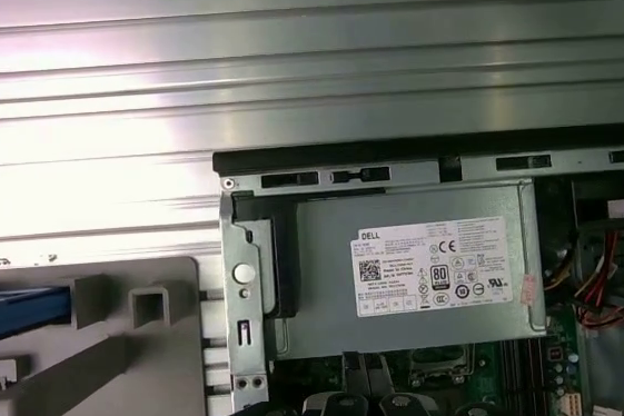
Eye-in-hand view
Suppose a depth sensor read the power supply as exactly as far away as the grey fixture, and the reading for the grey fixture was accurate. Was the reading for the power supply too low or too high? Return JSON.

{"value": "too high"}

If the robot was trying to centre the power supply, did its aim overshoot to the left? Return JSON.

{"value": "yes"}

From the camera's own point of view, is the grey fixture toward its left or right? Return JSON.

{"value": "left"}

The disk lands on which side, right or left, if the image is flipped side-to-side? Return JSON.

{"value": "right"}

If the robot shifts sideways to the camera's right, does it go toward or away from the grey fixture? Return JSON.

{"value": "away from"}

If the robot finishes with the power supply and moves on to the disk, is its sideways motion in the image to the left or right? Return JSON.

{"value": "left"}

